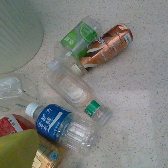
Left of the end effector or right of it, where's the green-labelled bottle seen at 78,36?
Left.
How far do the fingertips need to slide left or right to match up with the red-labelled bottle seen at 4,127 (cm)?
18.7 centimeters left.
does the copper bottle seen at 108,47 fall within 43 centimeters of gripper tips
Yes.
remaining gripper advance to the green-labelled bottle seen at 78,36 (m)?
0.268 meters.
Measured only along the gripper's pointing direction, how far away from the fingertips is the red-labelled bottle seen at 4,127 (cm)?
12.3 centimeters.
